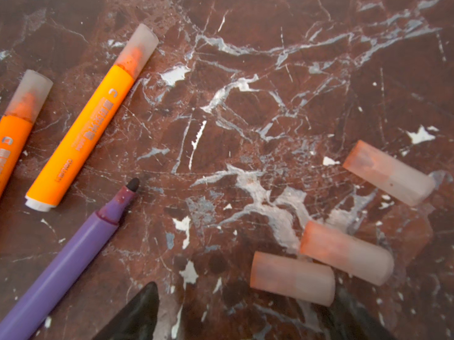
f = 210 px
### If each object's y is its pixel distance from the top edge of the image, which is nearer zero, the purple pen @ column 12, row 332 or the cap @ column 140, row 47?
the cap

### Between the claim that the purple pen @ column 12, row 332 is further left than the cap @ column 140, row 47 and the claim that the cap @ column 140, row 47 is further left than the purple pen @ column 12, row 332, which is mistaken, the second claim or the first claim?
the second claim

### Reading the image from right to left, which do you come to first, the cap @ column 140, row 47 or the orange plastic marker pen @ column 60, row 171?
the cap

